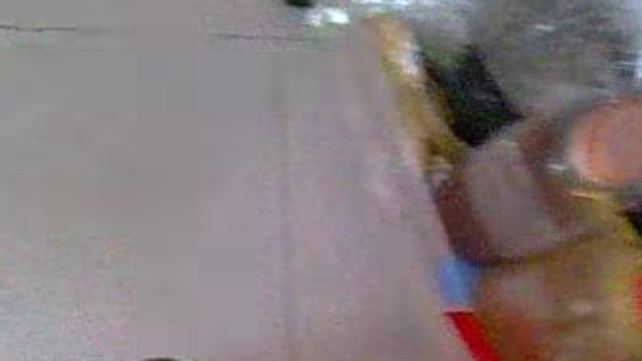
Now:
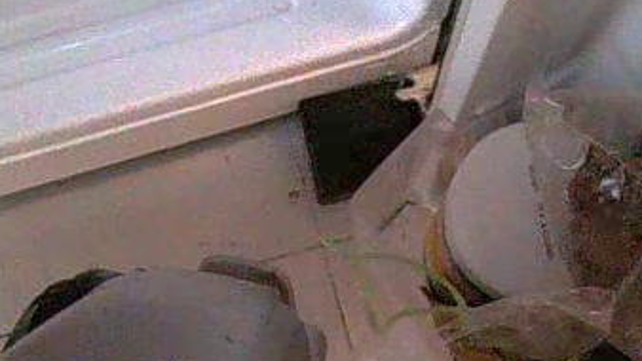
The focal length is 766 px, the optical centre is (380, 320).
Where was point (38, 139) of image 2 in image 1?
out of view
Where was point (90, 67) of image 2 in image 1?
out of view
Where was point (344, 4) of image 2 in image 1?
out of view
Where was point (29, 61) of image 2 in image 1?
out of view
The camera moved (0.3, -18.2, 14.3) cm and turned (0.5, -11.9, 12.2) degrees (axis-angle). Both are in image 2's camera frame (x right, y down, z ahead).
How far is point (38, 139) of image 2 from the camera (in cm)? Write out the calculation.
Same point in image 1: out of view, so can't triangulate
Estimated depth: about 42.1 cm
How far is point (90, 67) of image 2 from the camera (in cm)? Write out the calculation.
Same point in image 1: out of view, so can't triangulate
Estimated depth: about 41.0 cm
